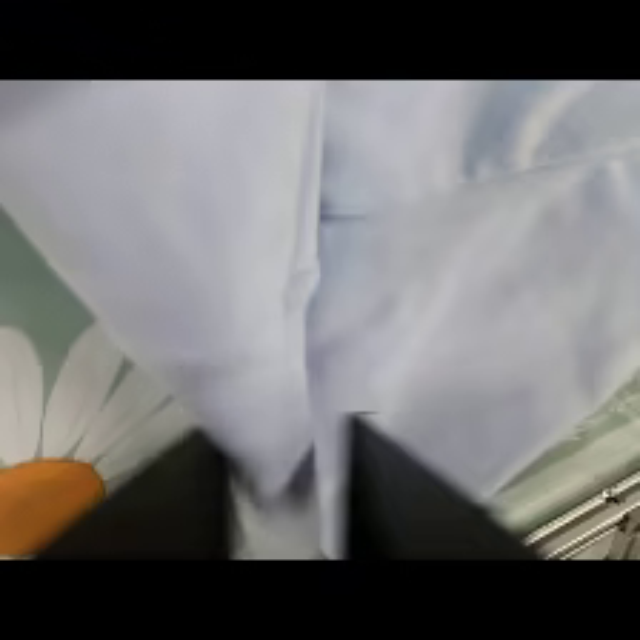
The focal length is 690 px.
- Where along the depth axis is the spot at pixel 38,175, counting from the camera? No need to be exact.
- 131 mm.
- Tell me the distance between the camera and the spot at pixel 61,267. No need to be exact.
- 145 mm.
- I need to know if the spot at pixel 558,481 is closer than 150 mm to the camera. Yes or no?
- No.
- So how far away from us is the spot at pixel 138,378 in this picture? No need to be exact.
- 173 mm.
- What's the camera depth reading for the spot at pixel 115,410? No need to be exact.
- 175 mm.
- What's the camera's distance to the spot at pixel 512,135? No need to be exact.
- 182 mm.
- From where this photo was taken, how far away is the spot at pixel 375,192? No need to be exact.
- 170 mm.
